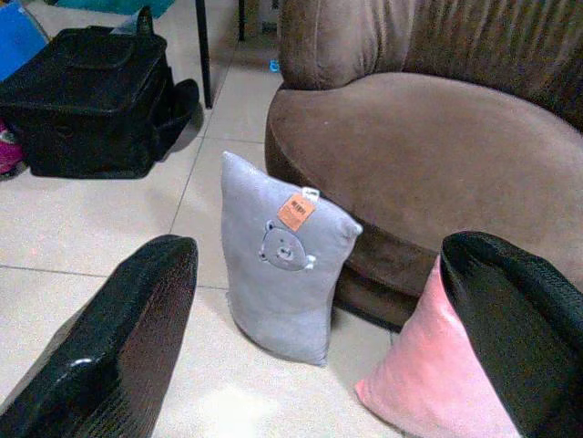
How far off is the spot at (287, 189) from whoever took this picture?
around 57.9 cm
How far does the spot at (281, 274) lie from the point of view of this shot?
around 58.5 cm
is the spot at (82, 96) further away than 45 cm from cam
yep
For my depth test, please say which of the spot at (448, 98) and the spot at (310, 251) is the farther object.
the spot at (448, 98)
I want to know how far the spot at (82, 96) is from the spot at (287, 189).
around 72.8 cm
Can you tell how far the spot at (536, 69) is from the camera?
around 81.1 cm
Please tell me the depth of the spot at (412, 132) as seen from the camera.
around 65.6 cm
